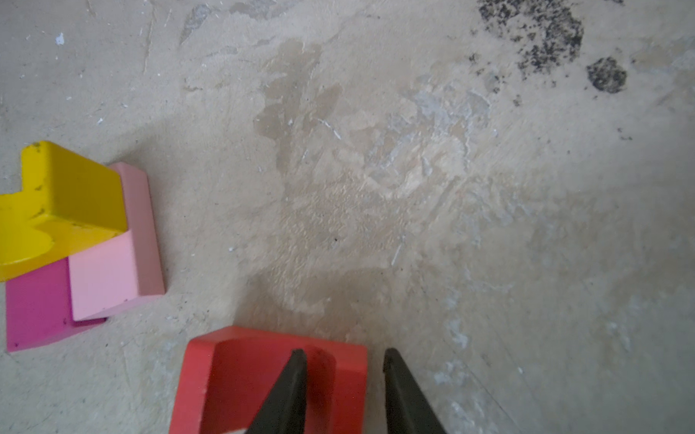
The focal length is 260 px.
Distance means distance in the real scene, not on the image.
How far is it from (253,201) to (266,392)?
0.254ft

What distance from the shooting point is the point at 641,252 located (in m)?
0.111

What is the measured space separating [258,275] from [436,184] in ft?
0.300

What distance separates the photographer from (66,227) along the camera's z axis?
0.090m

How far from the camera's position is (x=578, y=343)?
105mm

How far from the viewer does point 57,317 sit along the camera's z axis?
0.103 meters

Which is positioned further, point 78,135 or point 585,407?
point 78,135

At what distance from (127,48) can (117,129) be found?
0.050 metres

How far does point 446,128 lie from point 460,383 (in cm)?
10.6

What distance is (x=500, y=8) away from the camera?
14.2 centimetres

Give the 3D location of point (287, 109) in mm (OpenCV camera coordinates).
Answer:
(-32, -53, 135)

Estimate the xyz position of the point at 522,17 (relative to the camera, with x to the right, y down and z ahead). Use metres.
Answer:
(0.094, -0.100, 0.140)

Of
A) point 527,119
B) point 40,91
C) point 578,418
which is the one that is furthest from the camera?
point 40,91

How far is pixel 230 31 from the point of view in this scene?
0.489ft

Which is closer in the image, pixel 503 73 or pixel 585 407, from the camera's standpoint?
pixel 585 407

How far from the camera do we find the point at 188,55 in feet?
0.482

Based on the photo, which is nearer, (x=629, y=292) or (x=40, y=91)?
(x=629, y=292)

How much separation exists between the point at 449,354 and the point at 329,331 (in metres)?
0.050

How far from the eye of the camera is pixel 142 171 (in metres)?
0.127

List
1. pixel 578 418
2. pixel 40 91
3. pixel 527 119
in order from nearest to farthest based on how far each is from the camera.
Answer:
pixel 578 418 < pixel 527 119 < pixel 40 91

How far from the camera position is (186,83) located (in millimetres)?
143

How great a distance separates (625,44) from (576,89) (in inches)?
1.42

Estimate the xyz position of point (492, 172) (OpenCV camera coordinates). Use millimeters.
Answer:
(68, -20, 122)
